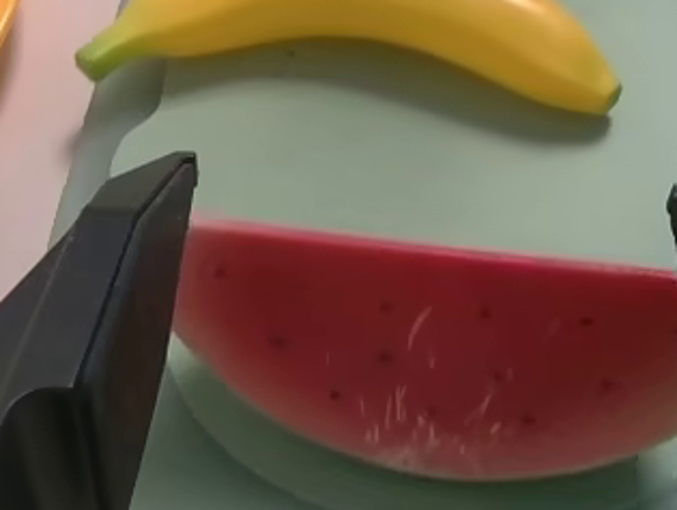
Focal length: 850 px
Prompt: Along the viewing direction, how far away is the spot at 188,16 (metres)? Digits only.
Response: 0.245

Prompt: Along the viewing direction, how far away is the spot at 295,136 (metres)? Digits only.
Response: 0.258

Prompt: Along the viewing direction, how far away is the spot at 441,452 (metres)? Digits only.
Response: 0.166

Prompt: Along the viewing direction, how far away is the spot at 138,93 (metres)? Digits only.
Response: 0.270

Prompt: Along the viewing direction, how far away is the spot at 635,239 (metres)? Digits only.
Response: 0.234

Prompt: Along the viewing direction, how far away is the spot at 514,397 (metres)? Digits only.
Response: 0.153

